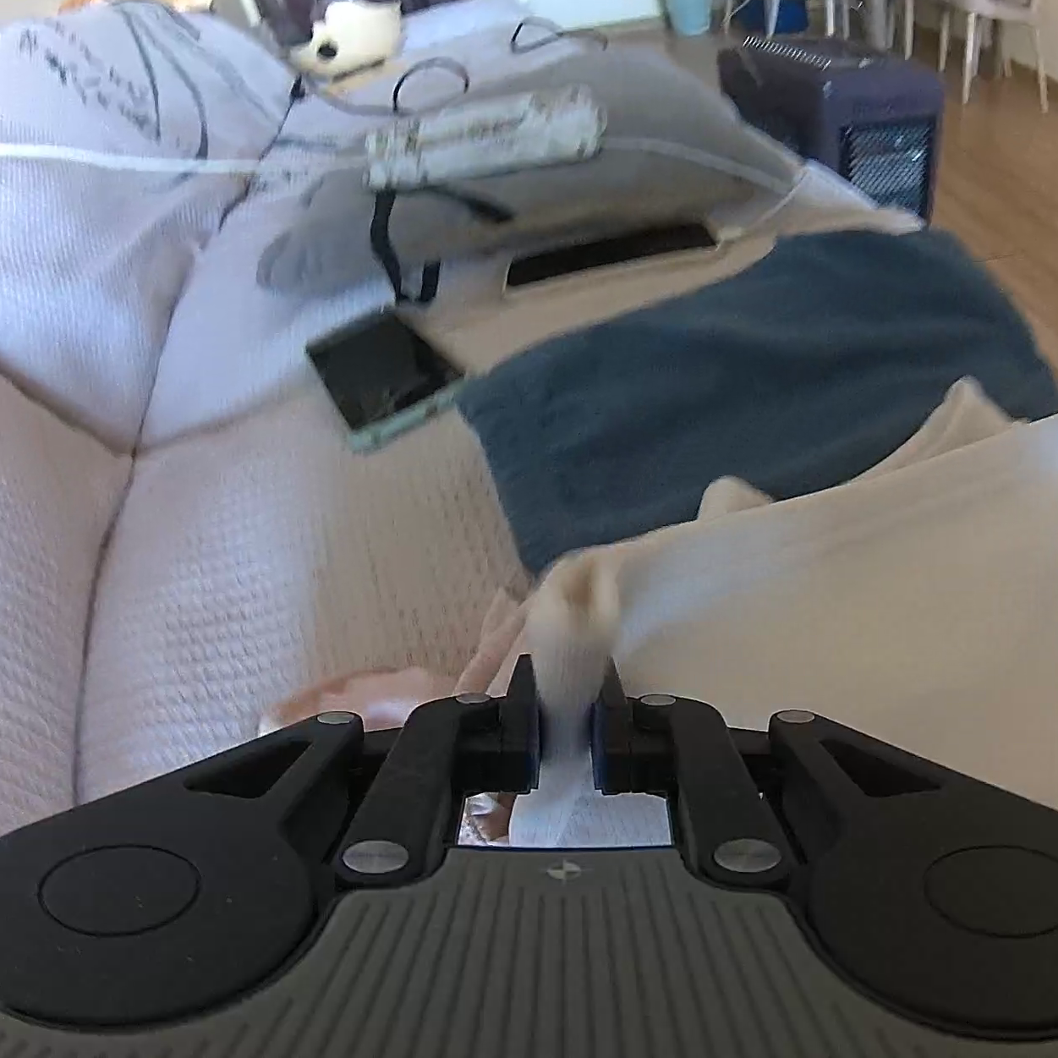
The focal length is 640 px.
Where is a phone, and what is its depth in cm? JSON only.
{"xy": [385, 376], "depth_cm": 37.1}
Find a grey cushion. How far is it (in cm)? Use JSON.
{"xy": [620, 189], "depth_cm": 39.7}
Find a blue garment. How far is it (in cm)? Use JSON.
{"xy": [784, 376], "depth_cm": 26.4}
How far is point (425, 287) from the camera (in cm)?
43.5
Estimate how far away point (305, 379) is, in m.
0.40
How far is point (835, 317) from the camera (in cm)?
26.9
